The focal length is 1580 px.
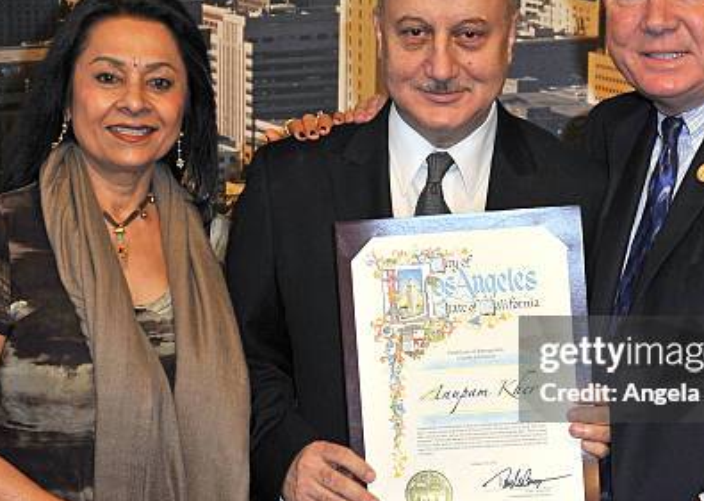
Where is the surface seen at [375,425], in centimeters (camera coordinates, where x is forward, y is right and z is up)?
(264, 4, -29)

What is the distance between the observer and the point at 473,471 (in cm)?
264

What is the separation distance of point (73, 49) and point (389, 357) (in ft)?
2.72

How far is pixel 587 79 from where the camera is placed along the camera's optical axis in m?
4.99

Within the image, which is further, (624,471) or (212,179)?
(212,179)

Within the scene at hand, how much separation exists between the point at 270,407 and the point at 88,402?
1.08ft

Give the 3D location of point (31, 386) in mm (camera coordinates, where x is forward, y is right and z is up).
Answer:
(2749, -552, -233)

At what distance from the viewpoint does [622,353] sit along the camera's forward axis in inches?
105

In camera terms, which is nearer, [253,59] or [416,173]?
[416,173]

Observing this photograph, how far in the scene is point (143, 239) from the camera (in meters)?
2.97

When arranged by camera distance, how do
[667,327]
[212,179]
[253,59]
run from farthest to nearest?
1. [253,59]
2. [212,179]
3. [667,327]

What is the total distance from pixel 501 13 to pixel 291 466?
2.85 feet

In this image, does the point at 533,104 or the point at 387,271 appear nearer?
the point at 387,271

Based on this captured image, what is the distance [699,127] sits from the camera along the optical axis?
2.75 meters

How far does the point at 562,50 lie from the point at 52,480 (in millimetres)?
2663

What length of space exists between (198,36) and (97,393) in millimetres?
701

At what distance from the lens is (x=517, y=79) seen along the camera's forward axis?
5.01m

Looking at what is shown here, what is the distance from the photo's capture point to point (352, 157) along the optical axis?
2847 millimetres

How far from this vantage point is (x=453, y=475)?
264cm

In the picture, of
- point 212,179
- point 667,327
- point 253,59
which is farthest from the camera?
point 253,59

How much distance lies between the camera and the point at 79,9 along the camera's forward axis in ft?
9.51

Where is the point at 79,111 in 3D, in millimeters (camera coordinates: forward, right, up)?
(2890, -494, 252)

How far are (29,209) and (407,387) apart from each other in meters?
0.77
